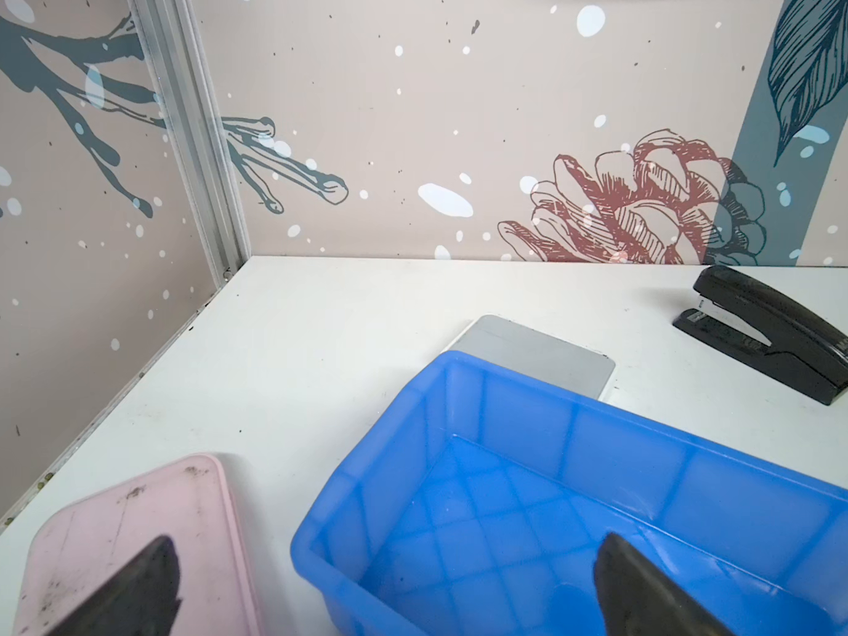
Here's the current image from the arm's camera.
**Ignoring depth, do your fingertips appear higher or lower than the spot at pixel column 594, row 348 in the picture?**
lower

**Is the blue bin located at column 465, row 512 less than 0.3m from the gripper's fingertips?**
yep

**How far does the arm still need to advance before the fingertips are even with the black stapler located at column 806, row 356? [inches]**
6.5in

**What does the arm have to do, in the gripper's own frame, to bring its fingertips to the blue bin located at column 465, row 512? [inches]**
right: 1.7in / down: 3.8in / forward: 3.5in

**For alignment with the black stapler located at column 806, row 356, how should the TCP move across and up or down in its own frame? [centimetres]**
right: 27.4cm / down: 5.4cm

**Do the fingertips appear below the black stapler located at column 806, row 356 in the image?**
yep

